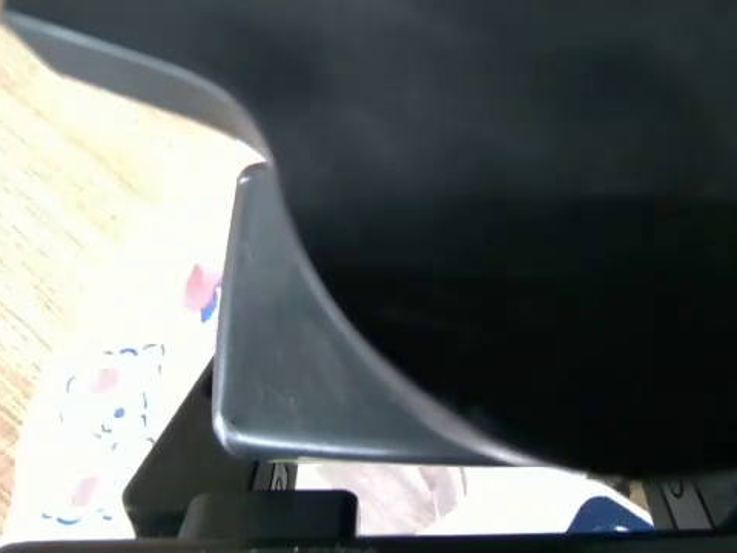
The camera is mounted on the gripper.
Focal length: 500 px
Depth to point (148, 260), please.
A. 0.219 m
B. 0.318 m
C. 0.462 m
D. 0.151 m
A

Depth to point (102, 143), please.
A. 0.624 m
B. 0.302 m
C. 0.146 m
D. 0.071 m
B

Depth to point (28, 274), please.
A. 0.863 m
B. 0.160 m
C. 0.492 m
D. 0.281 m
D

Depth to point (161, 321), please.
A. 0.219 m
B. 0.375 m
A

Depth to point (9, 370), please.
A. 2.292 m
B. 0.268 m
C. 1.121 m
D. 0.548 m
B

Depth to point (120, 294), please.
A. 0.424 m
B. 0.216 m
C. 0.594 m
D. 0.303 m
B

